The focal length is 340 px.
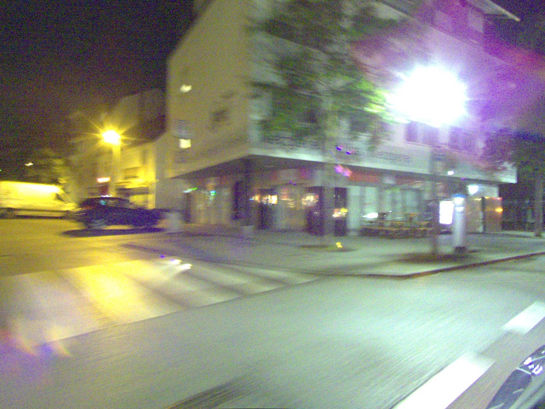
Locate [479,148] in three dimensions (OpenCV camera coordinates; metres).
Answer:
(12.41, -3.21, 20.91)

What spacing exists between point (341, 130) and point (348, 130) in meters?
2.22

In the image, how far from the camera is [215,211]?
2062cm

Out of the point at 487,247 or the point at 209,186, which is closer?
the point at 487,247

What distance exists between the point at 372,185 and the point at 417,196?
4014 mm

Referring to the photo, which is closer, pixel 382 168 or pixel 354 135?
pixel 354 135

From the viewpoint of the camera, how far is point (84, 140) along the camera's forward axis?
36491 mm

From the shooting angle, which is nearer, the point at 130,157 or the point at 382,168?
the point at 382,168

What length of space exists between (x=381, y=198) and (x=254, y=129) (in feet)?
27.7

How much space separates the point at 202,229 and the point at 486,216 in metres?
18.8

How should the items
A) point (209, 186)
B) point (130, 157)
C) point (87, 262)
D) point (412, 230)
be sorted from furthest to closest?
1. point (130, 157)
2. point (209, 186)
3. point (412, 230)
4. point (87, 262)

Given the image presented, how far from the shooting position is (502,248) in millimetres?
12104

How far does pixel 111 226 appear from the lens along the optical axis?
64.8ft

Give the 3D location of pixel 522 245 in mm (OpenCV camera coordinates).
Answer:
(9305, 1474, 13120)

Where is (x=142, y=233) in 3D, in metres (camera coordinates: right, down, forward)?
(-5.75, 1.25, 14.65)

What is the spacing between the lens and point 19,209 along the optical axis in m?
23.5

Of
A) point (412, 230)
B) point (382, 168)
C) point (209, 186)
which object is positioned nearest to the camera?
point (382, 168)

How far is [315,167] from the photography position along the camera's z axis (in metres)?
15.4

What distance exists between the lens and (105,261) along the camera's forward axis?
779 centimetres

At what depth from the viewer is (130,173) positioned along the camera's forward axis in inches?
1123

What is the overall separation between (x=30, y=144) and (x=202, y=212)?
16.4m

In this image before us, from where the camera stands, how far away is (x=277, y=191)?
1746 cm

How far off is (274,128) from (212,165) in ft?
19.7
